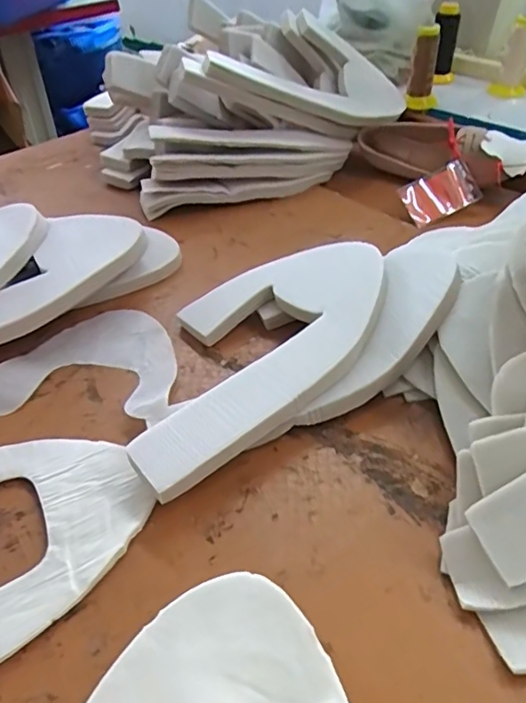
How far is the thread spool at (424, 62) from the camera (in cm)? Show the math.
Edges: (425, 25), (419, 111)
Physical span ≈ 13.6 cm
Span in pixels = √((425 - 419)² + (111 - 25)²) = 86 px
Focal length ≈ 560 px
Depth = focal length · physical span / span in pixels = 560 · 13.6 / 86 = 88.6 cm
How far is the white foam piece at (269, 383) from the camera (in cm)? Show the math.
Edges: (127, 448), (383, 277)
Physical span ≈ 30.4 cm
Span in pixels = √((383 - 127)² + (448 - 277)²) = 308 px
Depth = focal length · physical span / span in pixels = 560 · 30.4 / 308 = 55.3 cm
